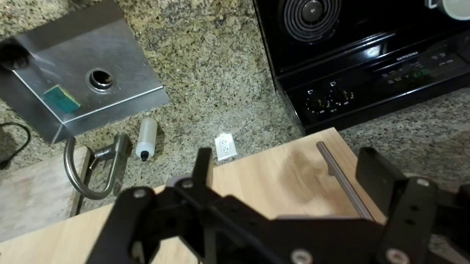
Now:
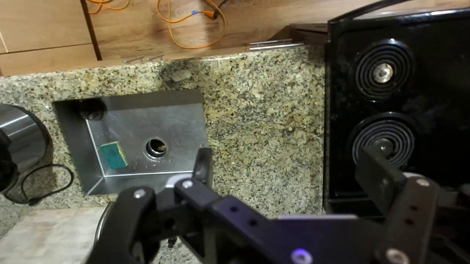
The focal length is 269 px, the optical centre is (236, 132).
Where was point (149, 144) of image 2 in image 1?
[93, 78]
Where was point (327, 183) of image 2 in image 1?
[271, 64]
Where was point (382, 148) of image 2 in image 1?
[312, 10]
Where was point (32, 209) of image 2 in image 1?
[7, 172]
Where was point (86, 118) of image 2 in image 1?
[12, 69]
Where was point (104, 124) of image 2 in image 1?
[35, 69]
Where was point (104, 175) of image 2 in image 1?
[62, 122]
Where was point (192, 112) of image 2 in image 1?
[121, 30]
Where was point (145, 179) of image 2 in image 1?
[103, 113]
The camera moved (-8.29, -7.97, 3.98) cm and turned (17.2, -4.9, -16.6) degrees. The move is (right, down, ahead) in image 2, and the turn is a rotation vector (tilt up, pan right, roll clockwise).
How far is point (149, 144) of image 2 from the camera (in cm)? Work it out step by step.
In image 1: (93, 78)
Lens distortion: small
Without the rotation = (93, 78) rotated by (-17.2, 4.9, 16.6) degrees = (134, 126)
Shift in y = 126 - 144 = -18 px
Pixels from centre = 126 - 132 = -6 px
Depth = (focal length · move down - pixels from centre · move ahead) / shift = (269 · (-7.97) - (-6) · 3.98) / (-18) = (-2143.93 - (-23.88)) / (-18) = -2120.05 / (-18) = 117.8 cm
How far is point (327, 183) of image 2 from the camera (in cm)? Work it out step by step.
In image 1: (271, 64)
Lens distortion: small
Without the rotation = (271, 64) rotated by (-17.2, 4.9, 16.6) degrees = (300, 161)
Shift in x = 300 - 327 = -27 px
Pixels from centre = 300 - 236 = 64 px
Depth = (focal length · move right - pixels from centre · move ahead) / shift = (269 · (-8.29) - 64 · 3.98) / (-27) = (-2230.01 - 254.72) / (-27) = -2484.73 / (-27) = 92.0 cm
